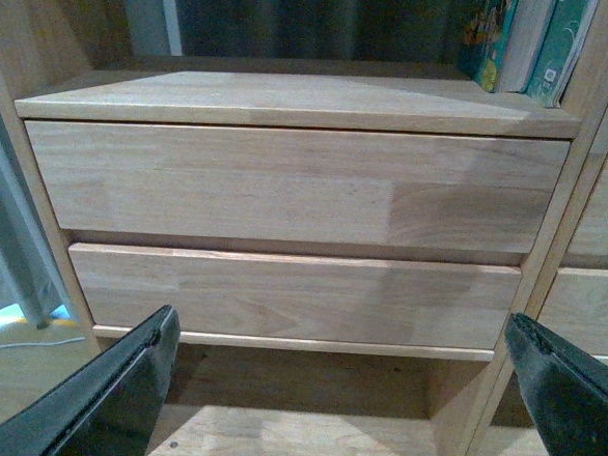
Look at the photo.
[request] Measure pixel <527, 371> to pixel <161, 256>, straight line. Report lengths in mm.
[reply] 464
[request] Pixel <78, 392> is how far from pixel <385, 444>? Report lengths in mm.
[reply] 832
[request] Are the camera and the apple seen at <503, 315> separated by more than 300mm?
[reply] Can't see any apple.
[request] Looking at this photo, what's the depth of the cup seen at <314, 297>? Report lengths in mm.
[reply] Not visible.
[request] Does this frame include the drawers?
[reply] Yes.
